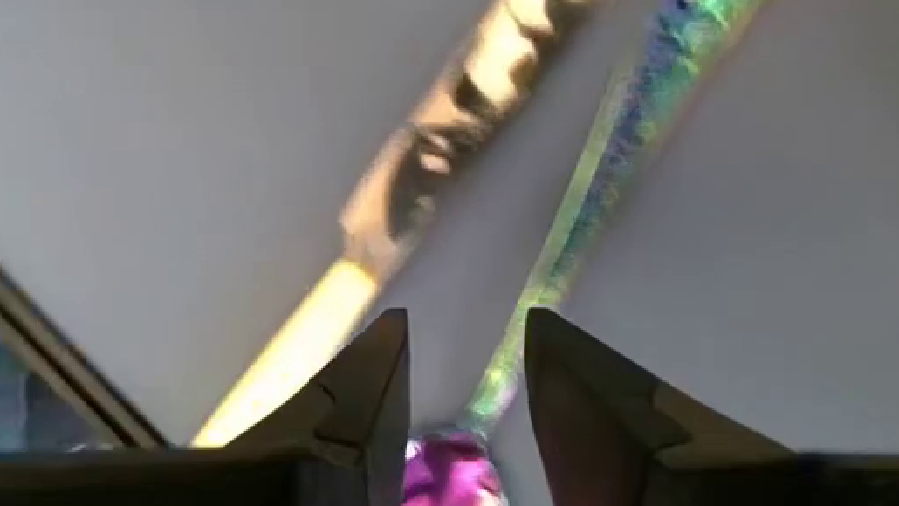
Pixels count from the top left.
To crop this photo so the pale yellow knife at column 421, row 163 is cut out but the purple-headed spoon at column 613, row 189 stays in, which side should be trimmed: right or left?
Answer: Left.
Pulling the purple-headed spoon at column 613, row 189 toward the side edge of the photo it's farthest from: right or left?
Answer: Left.
